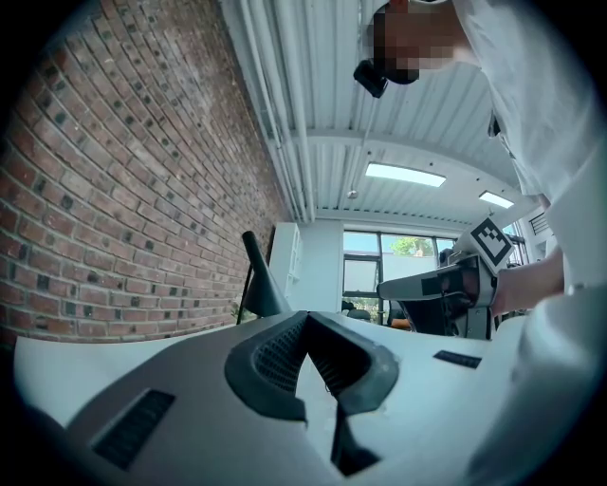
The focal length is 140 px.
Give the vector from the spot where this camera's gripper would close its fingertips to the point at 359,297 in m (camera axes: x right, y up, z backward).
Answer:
(1.162, -1.165, -2.747)

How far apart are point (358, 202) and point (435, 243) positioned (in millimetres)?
2557

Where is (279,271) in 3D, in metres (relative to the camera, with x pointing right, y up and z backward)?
(-0.307, -0.367, -1.657)

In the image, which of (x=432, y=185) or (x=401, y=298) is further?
(x=432, y=185)

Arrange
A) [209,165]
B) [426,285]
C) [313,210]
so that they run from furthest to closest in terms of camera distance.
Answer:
[313,210] → [209,165] → [426,285]

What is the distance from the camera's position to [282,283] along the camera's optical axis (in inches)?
63.37

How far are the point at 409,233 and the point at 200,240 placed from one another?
411.5cm

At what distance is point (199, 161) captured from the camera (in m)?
0.624

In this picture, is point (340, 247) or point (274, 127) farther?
point (340, 247)

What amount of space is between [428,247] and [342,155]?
10.777 feet

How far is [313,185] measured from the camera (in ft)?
8.577

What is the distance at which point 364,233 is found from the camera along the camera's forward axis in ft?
10.963

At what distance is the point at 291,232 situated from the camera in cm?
183.5

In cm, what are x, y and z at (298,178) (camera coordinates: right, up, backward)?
(-9.8, 85.9, -189.7)

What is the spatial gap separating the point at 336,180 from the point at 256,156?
1590 millimetres

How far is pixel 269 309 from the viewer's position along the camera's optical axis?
0.338 m

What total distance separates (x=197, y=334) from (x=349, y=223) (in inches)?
125.42

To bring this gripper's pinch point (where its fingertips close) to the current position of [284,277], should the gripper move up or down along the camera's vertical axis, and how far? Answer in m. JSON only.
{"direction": "down", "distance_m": 0.376}

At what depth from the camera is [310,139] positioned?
4.917 ft

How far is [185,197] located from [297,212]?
2.337 meters

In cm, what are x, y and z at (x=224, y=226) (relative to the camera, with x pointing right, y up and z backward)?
(-56.7, 10.2, -92.7)

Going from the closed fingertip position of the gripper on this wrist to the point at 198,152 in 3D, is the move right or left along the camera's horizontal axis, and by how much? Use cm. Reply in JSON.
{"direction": "left", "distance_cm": 58.4}

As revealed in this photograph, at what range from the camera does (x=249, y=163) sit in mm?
1156

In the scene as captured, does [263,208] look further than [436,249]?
No

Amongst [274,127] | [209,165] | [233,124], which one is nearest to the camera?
[209,165]

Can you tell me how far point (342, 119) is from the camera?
137.9 centimetres

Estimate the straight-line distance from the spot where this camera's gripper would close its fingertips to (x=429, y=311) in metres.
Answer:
0.167
